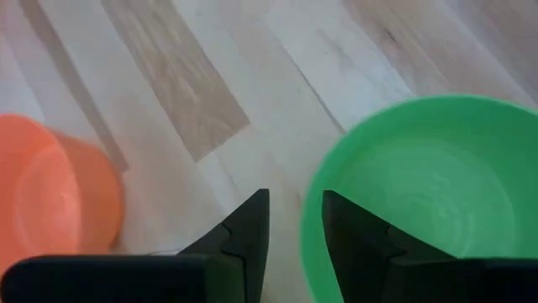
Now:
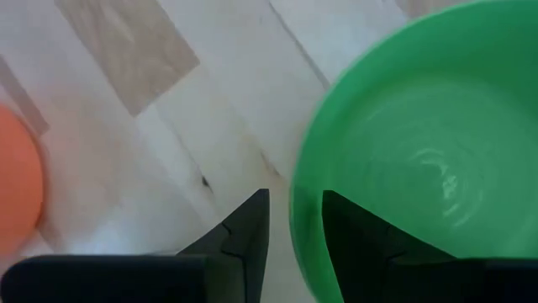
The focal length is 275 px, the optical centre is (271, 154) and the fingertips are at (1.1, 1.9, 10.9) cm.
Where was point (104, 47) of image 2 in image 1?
[177, 108]
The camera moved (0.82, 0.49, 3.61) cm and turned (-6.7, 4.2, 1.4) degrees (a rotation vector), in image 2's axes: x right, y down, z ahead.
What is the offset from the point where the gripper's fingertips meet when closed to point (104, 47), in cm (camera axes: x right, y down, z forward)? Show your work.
In image 1: (177, 108)
Lens distortion: small
With the camera's turn undone = (177, 108) rotated by (6.7, -4.2, -1.4) degrees = (149, 75)
Parallax in x = 149 - 104 = 45 px
Pixels from centre = 149 - 271 = -122 px
Depth = (focal length × move right - pixels from centre × move ahead) / parallax = (275 × 0.82 - (-122) × 3.61) / 45 = (225.5 - (-440.42)) / 45 = 665.92 / 45 = 14.8 cm
Right of the camera = (x - centre x) × depth / focal length = (104 - 271) × 14.8 / 275 = -9.0 cm
Down from the camera = (y - centre y) × depth / focal length = (47 - 154) × 14.8 / 275 = -5.8 cm
Offset = (right, down, depth) - fingertips = (-9.0, -5.8, 14.8) - (1.1, 1.9, 10.9) = (-10.1, -7.7, 3.9) cm
Between the fingers? no
